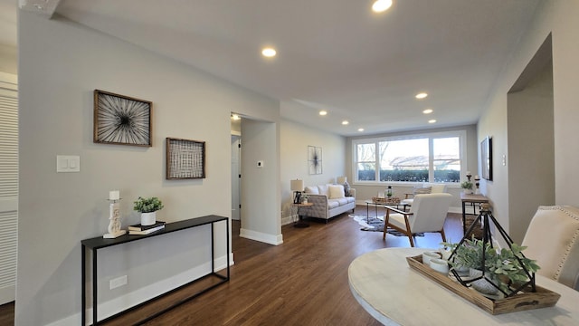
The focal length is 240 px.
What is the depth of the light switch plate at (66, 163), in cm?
193.8
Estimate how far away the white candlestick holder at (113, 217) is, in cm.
204.3
